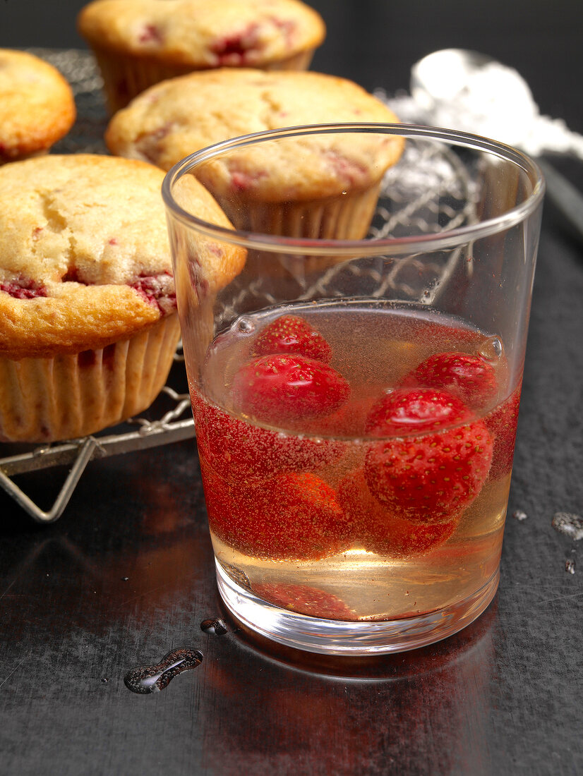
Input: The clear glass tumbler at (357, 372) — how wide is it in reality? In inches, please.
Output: 2.7 inches
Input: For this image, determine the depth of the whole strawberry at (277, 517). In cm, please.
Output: 27.1 centimetres
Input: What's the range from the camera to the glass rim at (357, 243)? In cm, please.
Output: 23.9 centimetres
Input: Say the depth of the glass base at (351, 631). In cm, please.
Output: 27.8 centimetres
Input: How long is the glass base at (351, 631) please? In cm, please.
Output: 5.4 centimetres
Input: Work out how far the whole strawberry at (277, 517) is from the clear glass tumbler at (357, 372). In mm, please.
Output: 34 millimetres
